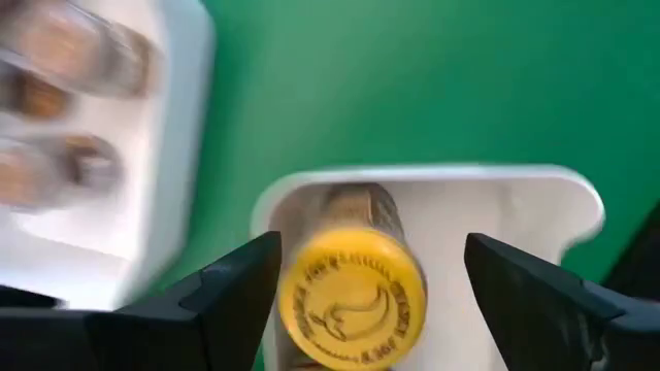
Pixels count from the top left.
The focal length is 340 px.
If x were measured leftward from the right edge, which of the white tray seen at 86,253 and the image centre would have the higher x, the centre or the object?
The object.

Sweeping sideways from the photo's centre, which direction gets you to the edge without ever passing the white tray seen at 86,253, left or right?
Right.

